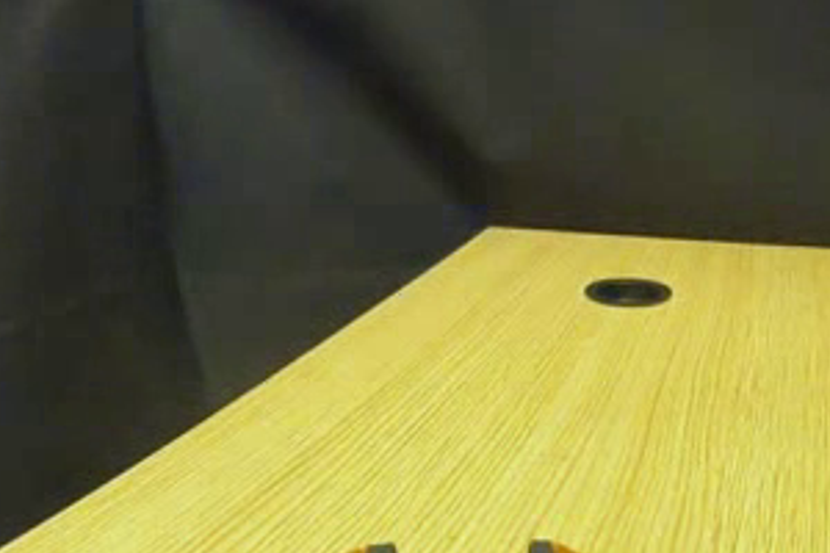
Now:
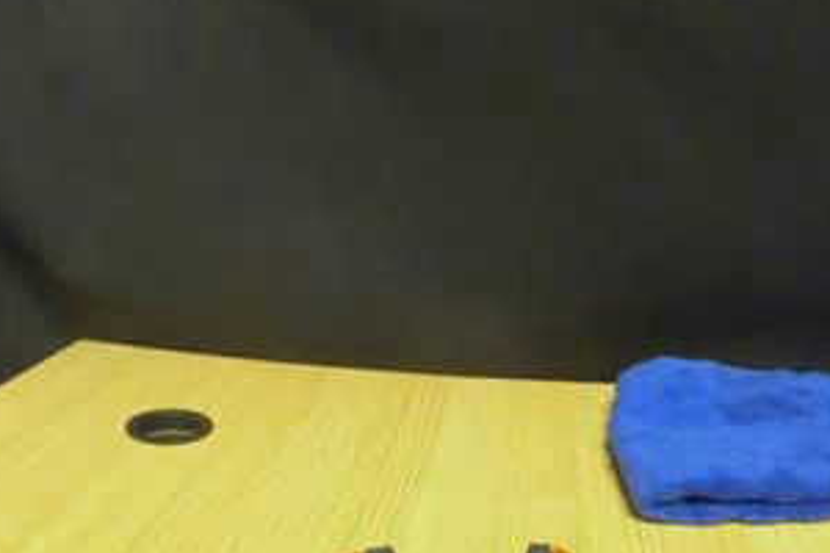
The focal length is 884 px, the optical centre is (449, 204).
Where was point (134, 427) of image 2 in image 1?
[594, 294]
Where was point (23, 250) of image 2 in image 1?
[445, 134]
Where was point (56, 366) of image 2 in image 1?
[477, 248]
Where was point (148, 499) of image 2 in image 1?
[647, 353]
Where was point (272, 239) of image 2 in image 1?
[713, 118]
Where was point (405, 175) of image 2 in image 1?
out of view
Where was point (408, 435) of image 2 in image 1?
out of view
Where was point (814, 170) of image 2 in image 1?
out of view
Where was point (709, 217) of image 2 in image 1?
out of view
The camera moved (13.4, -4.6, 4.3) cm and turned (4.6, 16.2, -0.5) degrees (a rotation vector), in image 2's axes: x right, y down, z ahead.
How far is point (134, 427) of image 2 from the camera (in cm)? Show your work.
Match in image 1: (594, 294)
Lens distortion: too large to triangulate
Estimated depth ≈ 51.4 cm
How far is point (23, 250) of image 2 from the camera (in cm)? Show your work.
Match in image 1: (445, 134)
Lens distortion: too large to triangulate
Estimated depth ≈ 61.4 cm
